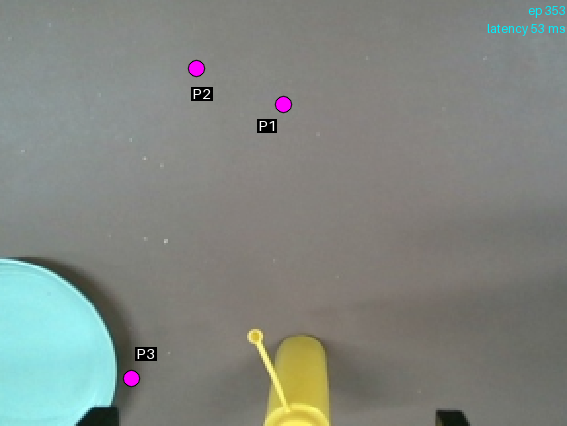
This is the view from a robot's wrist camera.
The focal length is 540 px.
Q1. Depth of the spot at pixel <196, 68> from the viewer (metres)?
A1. 0.476 m.

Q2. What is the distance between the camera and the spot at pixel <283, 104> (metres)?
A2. 0.475 m.

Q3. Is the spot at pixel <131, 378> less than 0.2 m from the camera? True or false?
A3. False.

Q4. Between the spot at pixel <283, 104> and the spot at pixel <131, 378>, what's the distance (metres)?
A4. 0.294 m.

